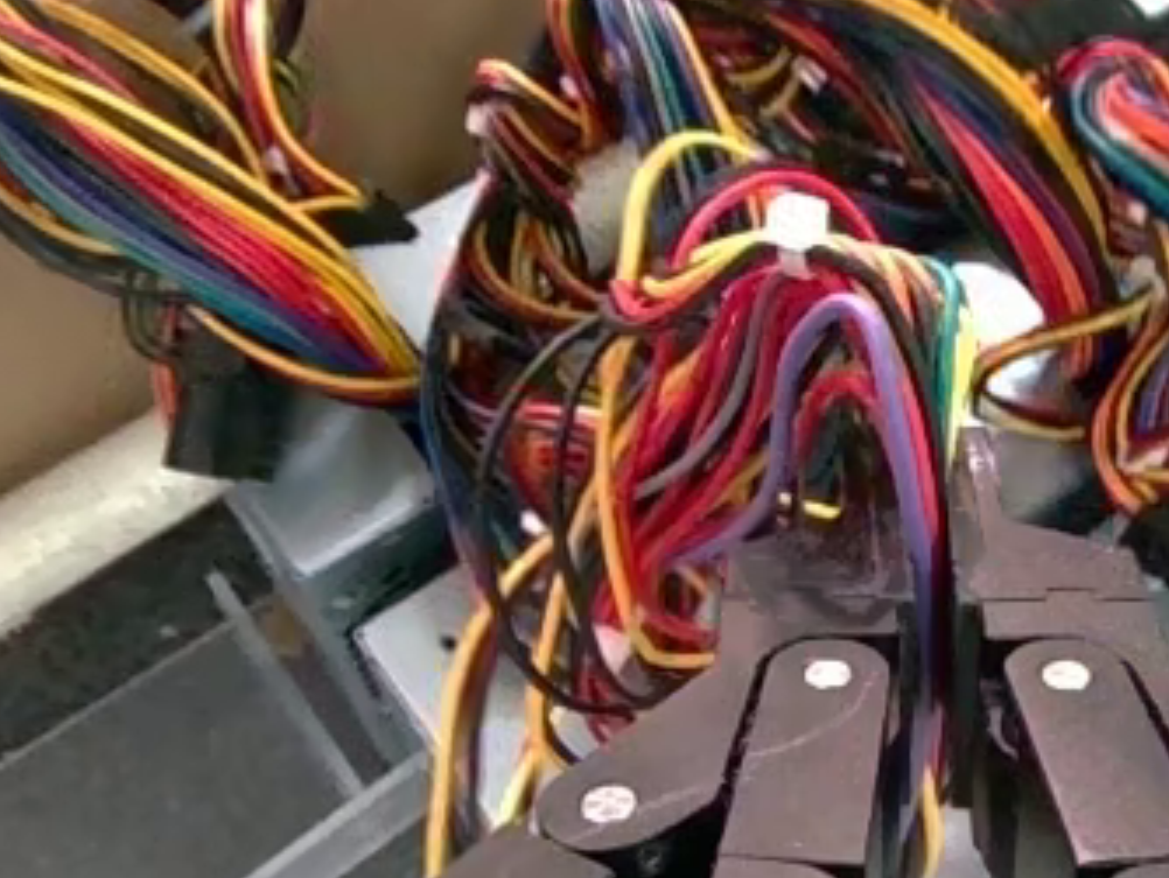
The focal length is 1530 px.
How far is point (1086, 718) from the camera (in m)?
0.110
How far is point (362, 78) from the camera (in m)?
0.345
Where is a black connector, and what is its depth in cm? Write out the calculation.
Position in the image: (232, 397)
Edges: (175, 398), (289, 416)
Span in the image = √((289 − 175)² + (416 − 398)²) = 115 px
Physical span ≈ 2.0 cm
Distance from the camera = focal length × physical span ÷ span in the image = 1530 × 2.0 ÷ 115 = 26.6 cm
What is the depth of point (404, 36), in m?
0.347
